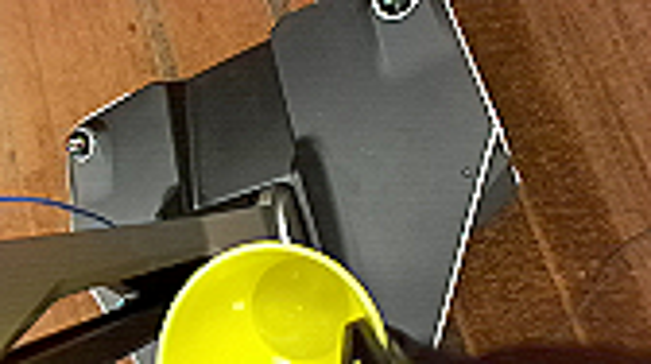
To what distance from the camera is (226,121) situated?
53.7 cm

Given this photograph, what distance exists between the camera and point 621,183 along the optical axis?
577 mm

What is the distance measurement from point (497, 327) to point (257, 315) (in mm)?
587

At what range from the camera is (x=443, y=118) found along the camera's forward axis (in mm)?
415

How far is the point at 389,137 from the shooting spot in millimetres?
432

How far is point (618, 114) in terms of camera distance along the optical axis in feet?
1.913

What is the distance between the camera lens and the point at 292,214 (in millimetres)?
432

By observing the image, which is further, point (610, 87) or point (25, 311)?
point (610, 87)

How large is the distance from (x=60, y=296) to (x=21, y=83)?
3.858 feet

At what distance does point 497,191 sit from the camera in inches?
14.49

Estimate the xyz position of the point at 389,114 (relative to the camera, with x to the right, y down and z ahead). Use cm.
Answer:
(8.0, -8.4, 43.5)

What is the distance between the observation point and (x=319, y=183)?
1.467ft

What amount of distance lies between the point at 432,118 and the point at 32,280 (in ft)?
1.286

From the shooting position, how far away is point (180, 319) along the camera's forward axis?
14.4 cm

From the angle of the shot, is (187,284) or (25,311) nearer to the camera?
(187,284)

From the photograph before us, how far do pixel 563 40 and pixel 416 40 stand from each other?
0.358 metres

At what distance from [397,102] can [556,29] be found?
0.403 metres

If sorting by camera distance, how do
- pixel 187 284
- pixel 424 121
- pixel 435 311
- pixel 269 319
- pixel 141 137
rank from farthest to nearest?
pixel 141 137, pixel 424 121, pixel 435 311, pixel 269 319, pixel 187 284

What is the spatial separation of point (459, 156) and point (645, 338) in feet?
1.576

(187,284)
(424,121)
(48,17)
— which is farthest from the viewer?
(48,17)

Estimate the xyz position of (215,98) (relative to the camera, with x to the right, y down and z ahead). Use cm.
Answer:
(-17.4, -13.3, 55.7)

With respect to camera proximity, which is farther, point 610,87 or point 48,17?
point 48,17

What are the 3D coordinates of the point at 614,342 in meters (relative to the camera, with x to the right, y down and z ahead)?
(0.475, 0.265, 0.573)
